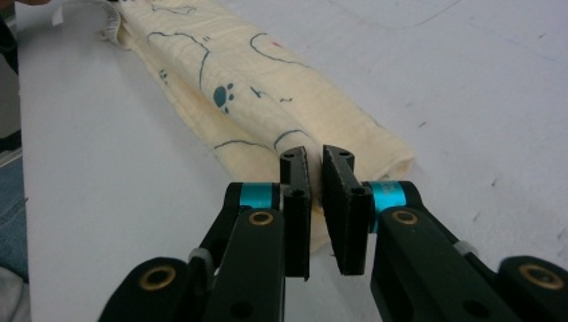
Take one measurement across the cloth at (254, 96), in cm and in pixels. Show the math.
True size ≈ 8.0 cm
Opposite edges: (213, 149), (290, 52)
Size in the image = √((290 − 213)² + (149 − 52)²) = 124 px
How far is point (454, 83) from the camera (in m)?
0.16
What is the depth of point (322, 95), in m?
0.17
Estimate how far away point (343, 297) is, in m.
0.12
